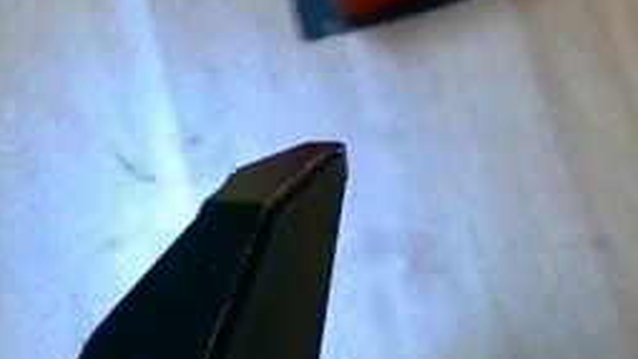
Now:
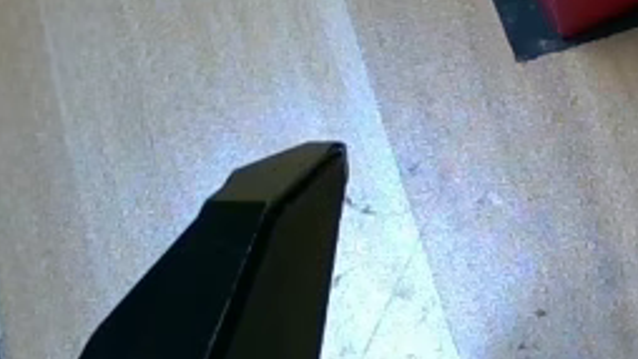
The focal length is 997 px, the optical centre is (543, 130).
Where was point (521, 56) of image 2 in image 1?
[306, 36]
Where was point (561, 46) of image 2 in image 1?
[345, 29]
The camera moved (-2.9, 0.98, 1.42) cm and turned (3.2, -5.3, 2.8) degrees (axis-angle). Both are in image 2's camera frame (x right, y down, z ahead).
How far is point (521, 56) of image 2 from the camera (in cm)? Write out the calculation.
Match in image 1: (306, 36)
Lens distortion: small
Corrected for the turn = (306, 36) rotated by (-3.2, 5.3, -2.8) degrees = (399, 102)
Disparity in x = 399 - 521 = -122 px
Pixels from centre = 399 - 543 = -144 px
Depth = (focal length * move right - pixels from centre * move ahead) / disparity = (997 * (-2.9) - (-144) * 1.42) / (-122) = (-2891.3 - (-204.48)) / (-122) = -2686.82 / (-122) = 22.0 cm
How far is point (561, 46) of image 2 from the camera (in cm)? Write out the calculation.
Match in image 1: (345, 29)
Lens distortion: small
Corrected for the turn = (345, 29) rotated by (-3.2, 5.3, -2.8) degrees = (437, 93)
Disparity in x = 437 - 561 = -124 px
Pixels from centre = 437 - 543 = -106 px
Depth = (focal length * move right - pixels from centre * move ahead) / disparity = (997 * (-2.9) - (-106) * 1.42) / (-124) = (-2891.3 - (-150.52)) / (-124) = -2740.78 / (-124) = 22.1 cm
